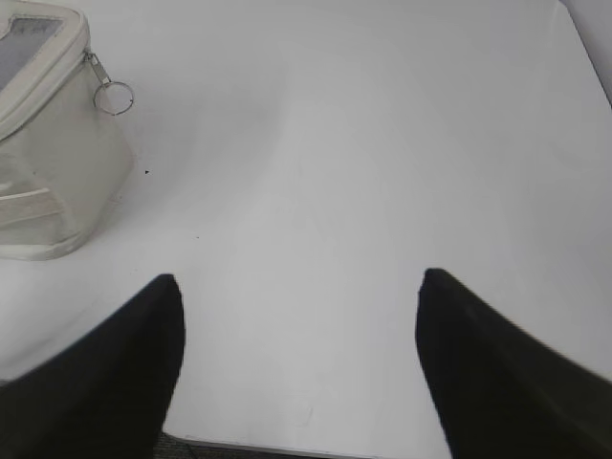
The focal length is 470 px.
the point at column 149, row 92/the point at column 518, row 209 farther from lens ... the point at column 149, row 92
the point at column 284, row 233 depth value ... 0.395 m
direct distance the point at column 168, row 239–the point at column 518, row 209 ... 0.303 m
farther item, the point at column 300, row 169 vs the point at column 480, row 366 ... the point at column 300, row 169
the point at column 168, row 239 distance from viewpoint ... 0.389 m
